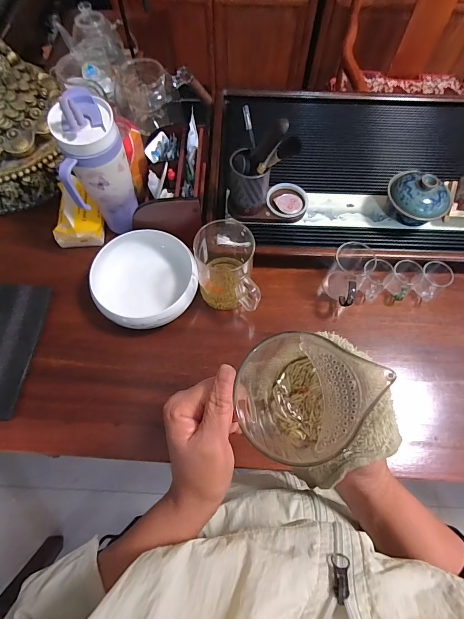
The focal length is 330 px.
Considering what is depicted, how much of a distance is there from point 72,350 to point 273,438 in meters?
0.464

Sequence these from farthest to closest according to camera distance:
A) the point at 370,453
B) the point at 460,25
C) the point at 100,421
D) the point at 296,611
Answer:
1. the point at 460,25
2. the point at 100,421
3. the point at 370,453
4. the point at 296,611

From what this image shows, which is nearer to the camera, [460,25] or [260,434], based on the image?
[260,434]

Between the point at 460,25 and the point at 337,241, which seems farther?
the point at 460,25

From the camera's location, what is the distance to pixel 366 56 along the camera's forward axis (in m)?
1.815

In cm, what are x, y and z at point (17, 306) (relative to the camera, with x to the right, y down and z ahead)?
(-41.2, -0.5, 63.6)

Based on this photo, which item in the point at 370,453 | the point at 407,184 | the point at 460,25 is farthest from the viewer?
the point at 460,25

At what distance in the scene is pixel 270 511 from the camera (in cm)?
30.8

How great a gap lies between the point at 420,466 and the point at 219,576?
0.491m

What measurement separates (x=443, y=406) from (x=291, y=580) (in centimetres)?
51.5

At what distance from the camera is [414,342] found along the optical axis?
0.642 metres

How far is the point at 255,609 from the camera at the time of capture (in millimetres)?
174

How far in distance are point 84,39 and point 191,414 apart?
1.317 meters

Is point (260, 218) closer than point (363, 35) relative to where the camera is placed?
Yes

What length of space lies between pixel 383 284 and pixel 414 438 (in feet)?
0.962

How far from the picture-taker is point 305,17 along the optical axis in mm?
1679

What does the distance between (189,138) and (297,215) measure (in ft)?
0.841

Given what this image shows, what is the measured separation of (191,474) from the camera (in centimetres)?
22.6

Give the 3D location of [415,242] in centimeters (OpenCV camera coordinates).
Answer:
(38.3, -14.0, 69.1)

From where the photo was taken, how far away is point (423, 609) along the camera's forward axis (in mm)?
190

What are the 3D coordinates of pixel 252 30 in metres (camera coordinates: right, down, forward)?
(0.106, -1.463, 1.741)

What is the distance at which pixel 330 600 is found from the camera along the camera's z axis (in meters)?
0.187

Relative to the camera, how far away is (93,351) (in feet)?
2.015
